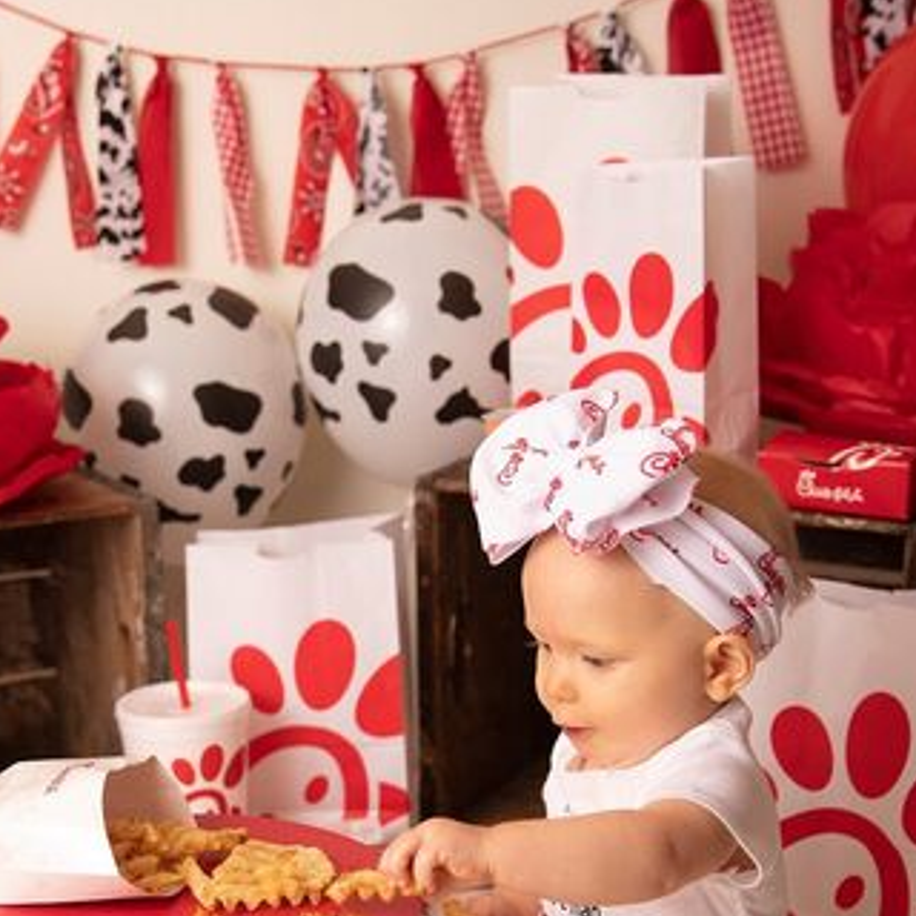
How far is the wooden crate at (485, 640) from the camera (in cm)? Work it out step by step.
Edges: (463, 463), (470, 819)
True size: about 38.0 cm
Size in the image = sqrt((470 - 463)^2 + (819 - 463)^2) = 356 px
Focal length: about 1740 px
Depth = focal length * true size / size in the image = 1740 * 38.0 / 356 = 185.7 cm
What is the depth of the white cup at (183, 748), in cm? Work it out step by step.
Edges: (117, 733), (250, 733)
True size: about 12.6 cm
Size in the image = 250 - 117 = 133 px
Depth = focal length * true size / size in the image = 1740 * 12.6 / 133 = 164.8 cm
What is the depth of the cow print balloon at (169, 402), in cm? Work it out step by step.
Edges: (183, 278), (183, 526)
True size: about 27.1 cm
Size in the image = 526 - 278 = 248 px
Depth = focal length * true size / size in the image = 1740 * 27.1 / 248 = 190.1 cm
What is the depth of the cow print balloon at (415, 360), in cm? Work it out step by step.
Edges: (403, 200), (401, 486)
True size: about 30.7 cm
Size in the image = sqrt((403 - 401)^2 + (486 - 200)^2) = 286 px
Depth = focal length * true size / size in the image = 1740 * 30.7 / 286 = 186.8 cm
